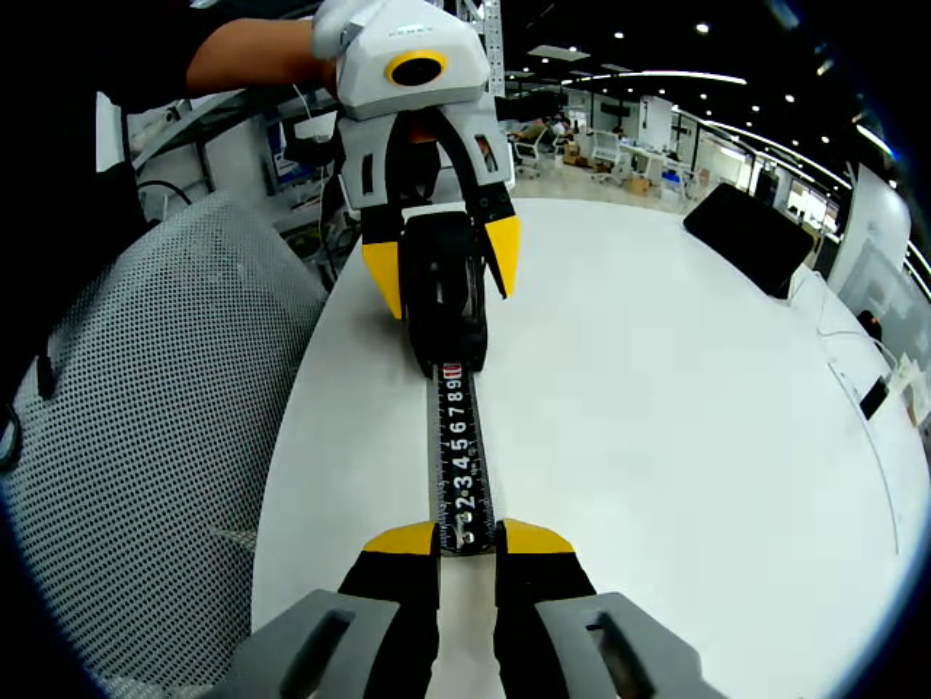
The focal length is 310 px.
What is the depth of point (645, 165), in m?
2.596
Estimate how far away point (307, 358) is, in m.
0.210
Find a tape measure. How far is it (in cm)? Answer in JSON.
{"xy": [463, 494], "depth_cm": 12.9}
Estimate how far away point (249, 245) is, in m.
0.206
